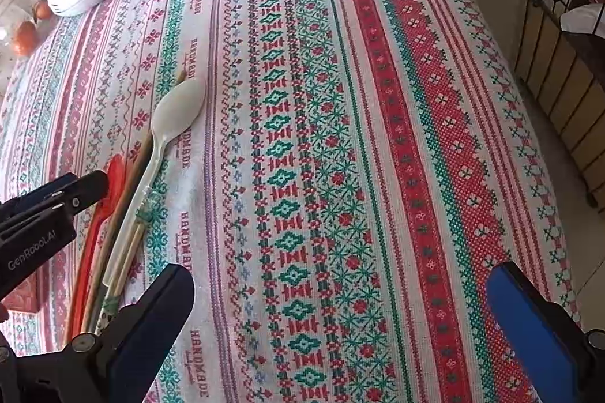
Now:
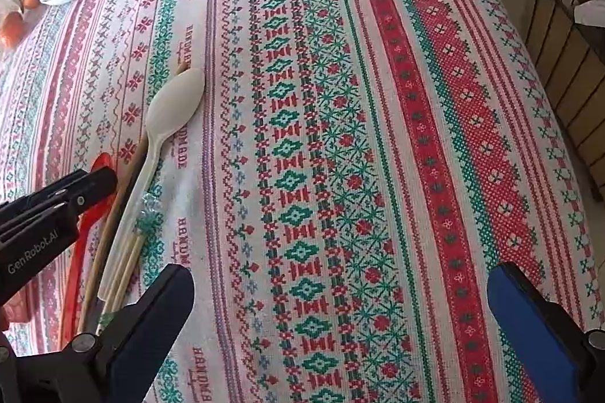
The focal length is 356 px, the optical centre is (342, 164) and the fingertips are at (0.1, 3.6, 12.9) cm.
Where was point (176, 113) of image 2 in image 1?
[179, 118]
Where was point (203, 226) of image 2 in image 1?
[203, 219]
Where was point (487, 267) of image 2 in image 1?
[457, 255]
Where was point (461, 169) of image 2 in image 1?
[434, 166]
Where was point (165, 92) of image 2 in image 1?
[169, 98]
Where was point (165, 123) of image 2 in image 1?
[169, 126]
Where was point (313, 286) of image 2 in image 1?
[299, 272]
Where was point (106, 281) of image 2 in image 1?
[110, 271]
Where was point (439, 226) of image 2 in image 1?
[413, 218]
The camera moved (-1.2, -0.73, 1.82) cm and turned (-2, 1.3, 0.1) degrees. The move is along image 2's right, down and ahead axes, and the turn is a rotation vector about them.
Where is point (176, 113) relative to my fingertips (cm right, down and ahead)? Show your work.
In image 1: (179, 118)
Lens distortion: too large to triangulate
Depth by eye: about 19.7 cm
Right of the camera: about -10.0 cm
Down from the camera: about -3.1 cm
Offset = (right, down, depth) - fingertips = (-10.0, -3.1, 19.7) - (0.1, 3.6, 12.9) = (-10.1, -6.7, 6.8) cm
Between the fingers? no
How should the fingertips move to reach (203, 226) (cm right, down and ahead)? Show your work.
In image 1: (203, 219)
Lens distortion: small
Without the rotation = (203, 219) rotated by (2, -1.3, -0.1) degrees = (194, 207)
Parallax in y = 207 - 226 = -19 px
Pixels from centre = 207 - 164 = 43 px
Depth = (focal length * move down - pixels from centre * move ahead) / parallax = (356 * (-0.73) - 43 * 1.82) / (-19) = (-259.88 - 78.26) / (-19) = -338.14 / (-19) = 17.8 cm
Right of the camera: about -7.4 cm
Down from the camera: about 3.3 cm
Offset = (right, down, depth) - fingertips = (-7.4, 3.3, 17.8) - (0.1, 3.6, 12.9) = (-7.5, -0.3, 4.9) cm
Between the fingers? no
